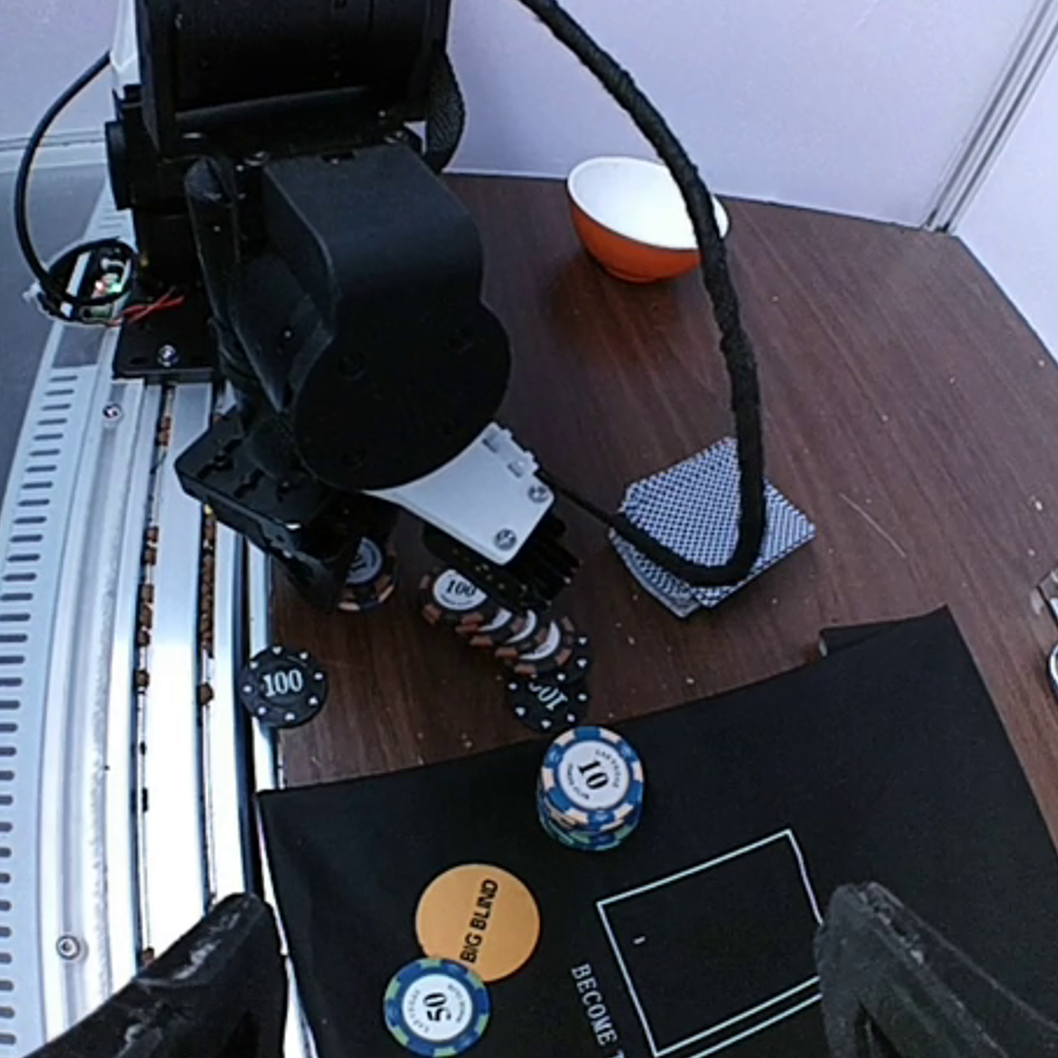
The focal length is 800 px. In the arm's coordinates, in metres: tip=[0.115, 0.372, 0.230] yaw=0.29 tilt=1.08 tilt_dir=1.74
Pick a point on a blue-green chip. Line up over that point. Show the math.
Blue-green chip: pixel (433, 998)
Spot straight below the gripper: (433, 1004)
Error right in the image ≈ 0.000 m
Error up in the image ≈ 0.002 m
Image right, in the arm's axes = (cos(yaw), sin(yaw)) = (cos(0.29), sin(0.29)) = (0.958, 0.286)
Image up, in the arm's axes = (-sin(yaw), cos(yaw)) = (-0.286, 0.958)
Move = error right · image right + error up · image up = 0.000 · (0.958, 0.286) + 0.002 · (-0.286, 0.958) = (-0.001, 0.002) m
New position = tip + move = (0.115, 0.372) + (-0.001, 0.002) = (0.114, 0.374) m
Distance to move = √((-0.001)² + 0.002²) = 0.002 m
Already lined up (within 0.02 m)? 0.002 < 0.02, so yes
